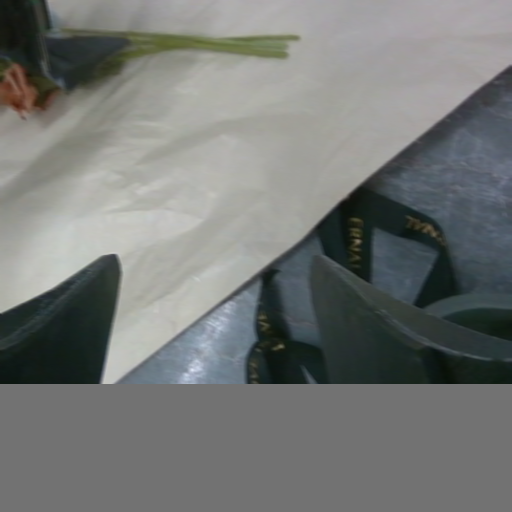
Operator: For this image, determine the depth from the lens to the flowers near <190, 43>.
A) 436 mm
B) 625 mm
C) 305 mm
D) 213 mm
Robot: A
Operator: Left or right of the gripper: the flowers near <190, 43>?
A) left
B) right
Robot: A
